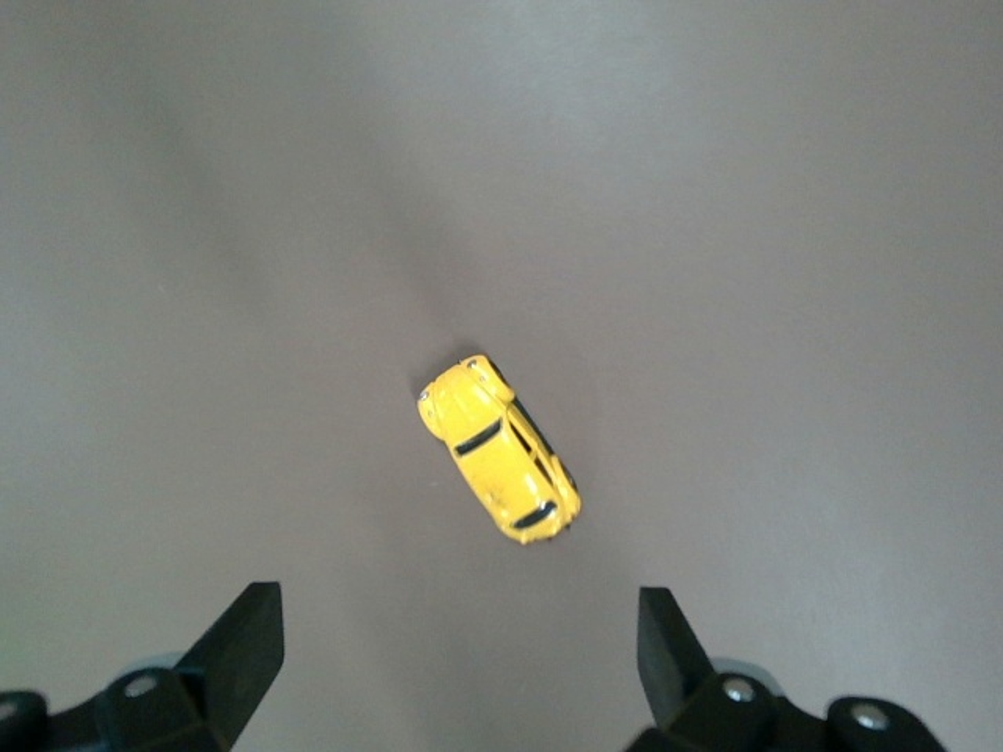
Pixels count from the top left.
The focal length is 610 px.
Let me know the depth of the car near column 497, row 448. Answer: 30.2 centimeters
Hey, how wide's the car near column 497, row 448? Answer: 4.5 centimeters
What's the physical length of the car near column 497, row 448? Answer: 10.3 centimeters
